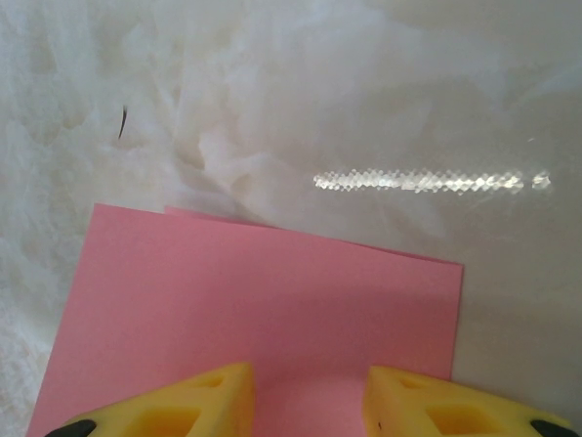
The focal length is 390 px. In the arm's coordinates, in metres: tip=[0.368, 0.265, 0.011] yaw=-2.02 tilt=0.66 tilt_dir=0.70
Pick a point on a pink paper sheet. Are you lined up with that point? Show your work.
Pink paper sheet: pixel (179, 296)
Spot straight below the gripper: (315, 380)
Error right in the image ≈ -0.040 m
Error up in the image ≈ 0.015 m
Image right, in the arm's axes = (cos(yaw), sin(yaw)) = (cos(-2.02), sin(-2.02)) = (-0.434, -0.901)
Image up, in the arm's axes = (-sin(yaw), cos(yaw)) = (0.901, -0.434)
Move = error right × image right + error up × image up = -0.040 × (-0.434, -0.901) + 0.015 × (0.901, -0.434) = (0.031, 0.030) m
Goal = tip + move = (0.368, 0.265) + (0.031, 0.030) = (0.399, 0.295) m
Length of the move = √(0.031² + 0.030²) = 0.043 m
Lined up (within 0.02 m)? 0.043 ≥ 0.02, so no
